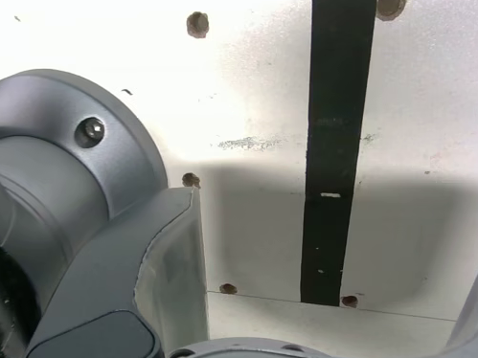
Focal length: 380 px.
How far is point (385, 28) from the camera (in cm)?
12.2
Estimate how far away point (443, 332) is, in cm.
18.8
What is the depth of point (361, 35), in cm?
12.5
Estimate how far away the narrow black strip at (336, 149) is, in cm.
14.6
